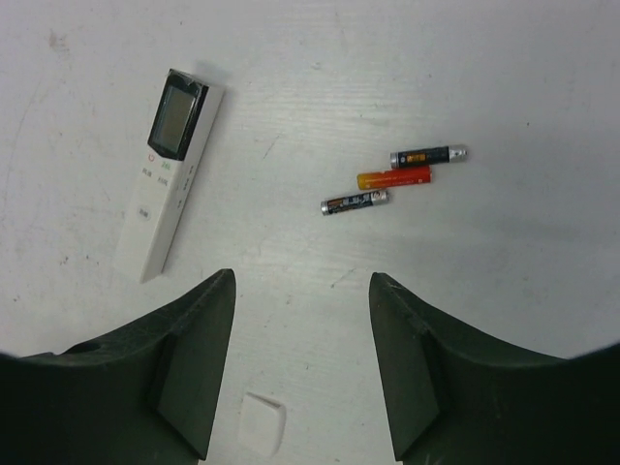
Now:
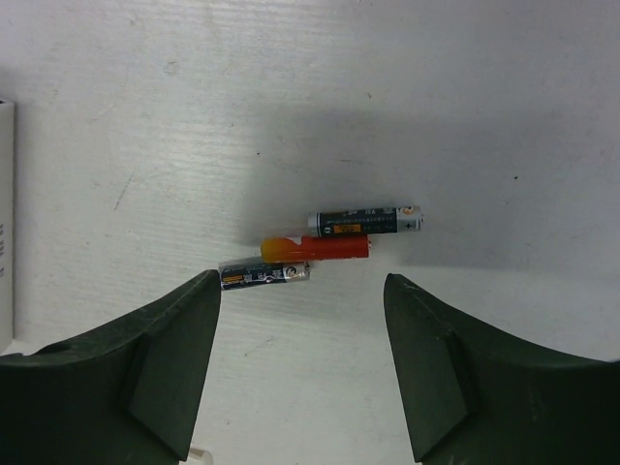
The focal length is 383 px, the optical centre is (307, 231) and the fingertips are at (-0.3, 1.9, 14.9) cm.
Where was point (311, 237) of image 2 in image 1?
[391, 169]
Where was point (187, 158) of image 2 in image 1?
[316, 120]
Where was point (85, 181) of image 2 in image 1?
[249, 139]
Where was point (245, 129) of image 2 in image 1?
[354, 100]
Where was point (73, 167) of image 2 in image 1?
[245, 129]
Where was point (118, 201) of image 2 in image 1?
[267, 151]
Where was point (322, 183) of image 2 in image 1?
[399, 133]
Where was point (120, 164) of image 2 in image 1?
[274, 126]
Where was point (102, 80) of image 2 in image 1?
[276, 75]
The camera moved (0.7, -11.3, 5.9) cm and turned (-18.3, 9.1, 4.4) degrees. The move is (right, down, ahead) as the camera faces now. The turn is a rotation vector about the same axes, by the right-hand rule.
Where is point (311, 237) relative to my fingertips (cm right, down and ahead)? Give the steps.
Match in image 1: (391, 169)
Lens distortion: small
With the camera's turn undone = (391, 169) rotated by (18.3, -9.1, -4.4) degrees = (324, 30)
Shift in y = 30 - 237 = -207 px
Pixels from centre = 30 - 231 = -201 px
Depth = (focal length · move down - pixels from centre · move ahead) / shift = (383 · (-11.3) - (-201) · 5.9) / (-207) = (-4327.9 - (-1185.9)) / (-207) = -3142 / (-207) = 15.2 cm
Right of the camera = (x - centre x) · depth / focal length = (311 - 307) · 15.2 / 383 = 0.2 cm
Down from the camera = (y - centre y) · depth / focal length = (237 - 231) · 15.2 / 383 = 0.2 cm
From the fingertips = (right, down, depth) - fingertips = (0.2, 0.2, 15.2) - (-0.3, 1.9, 14.9) = (0.5, -1.7, 0.3) cm
Between the fingers? maybe
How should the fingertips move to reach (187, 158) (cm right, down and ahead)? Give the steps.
Match in image 1: (316, 120)
Lens distortion: small
With the camera's turn undone = (316, 120) rotated by (18.3, -9.1, -4.4) degrees = (235, -32)
Shift in y = -32 - 158 = -190 px
Pixels from centre = -32 - 231 = -263 px
Depth = (focal length · move down - pixels from centre · move ahead) / shift = (383 · (-11.3) - (-263) · 5.9) / (-190) = (-4327.9 - (-1551.7)) / (-190) = -2776.2 / (-190) = 14.6 cm
Right of the camera = (x - centre x) · depth / focal length = (187 - 307) · 14.6 / 383 = -4.6 cm
Down from the camera = (y - centre y) · depth / focal length = (158 - 231) · 14.6 / 383 = -2.8 cm
From the fingertips = (right, down, depth) - fingertips = (-4.6, -2.8, 14.6) - (-0.3, 1.9, 14.9) = (-4.3, -4.7, -0.3) cm
Between the fingers? no
